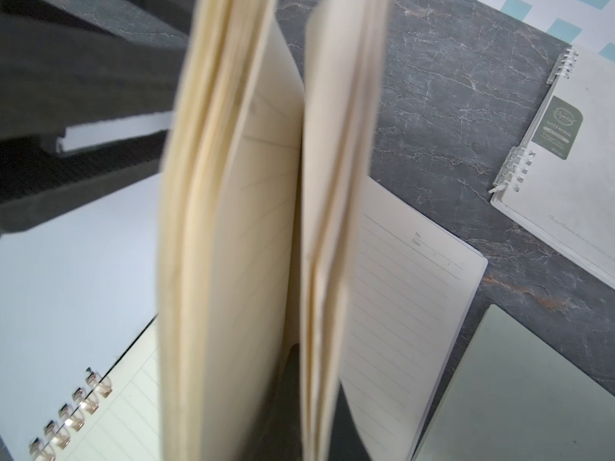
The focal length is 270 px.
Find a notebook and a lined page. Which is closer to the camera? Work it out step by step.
Notebook: at (597, 180), depth ≈ 22.9 cm
Lined page: at (419, 272), depth ≈ 20.7 cm
Compare the depths: 20.7 < 22.9
Closer to the camera: lined page
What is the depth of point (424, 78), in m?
0.281
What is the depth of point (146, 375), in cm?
17.5
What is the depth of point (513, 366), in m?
0.184
